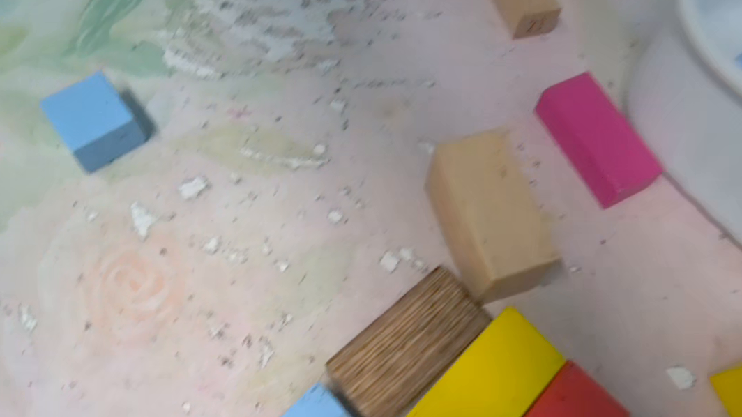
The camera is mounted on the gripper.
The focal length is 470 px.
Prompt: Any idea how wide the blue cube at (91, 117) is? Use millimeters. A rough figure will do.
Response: roughly 28 mm

